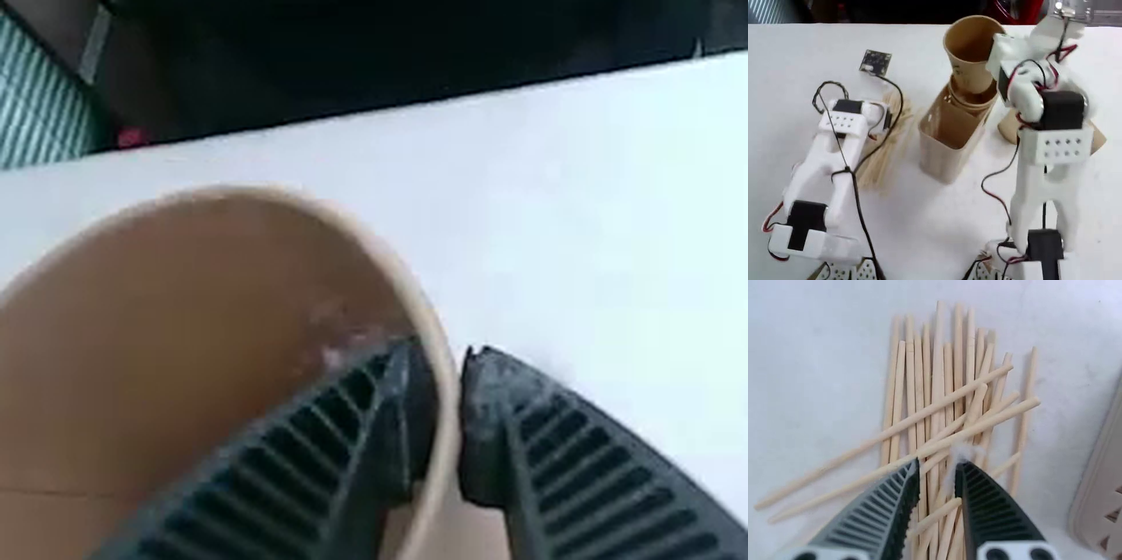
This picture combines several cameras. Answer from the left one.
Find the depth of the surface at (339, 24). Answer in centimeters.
75.9 cm
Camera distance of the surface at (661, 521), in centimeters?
9.6 cm
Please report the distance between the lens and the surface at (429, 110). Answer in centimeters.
47.8 cm
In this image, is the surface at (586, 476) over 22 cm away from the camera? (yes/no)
no
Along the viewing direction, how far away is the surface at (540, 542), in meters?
0.098 m
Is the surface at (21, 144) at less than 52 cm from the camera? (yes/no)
no
